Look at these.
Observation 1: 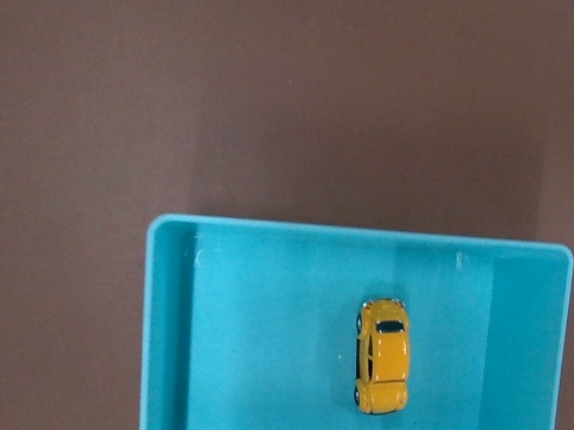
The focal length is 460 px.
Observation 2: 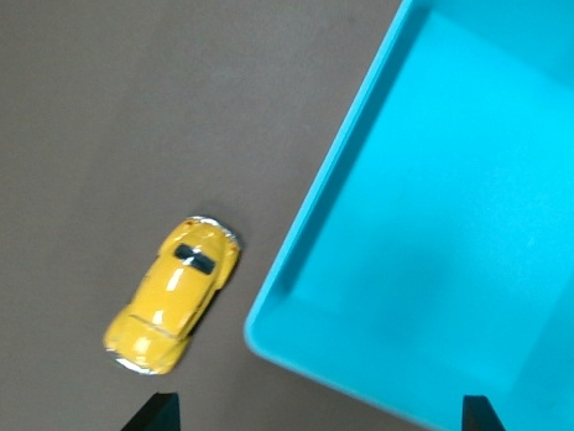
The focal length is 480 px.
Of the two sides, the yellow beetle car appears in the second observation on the left.
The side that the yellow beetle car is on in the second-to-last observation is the right.
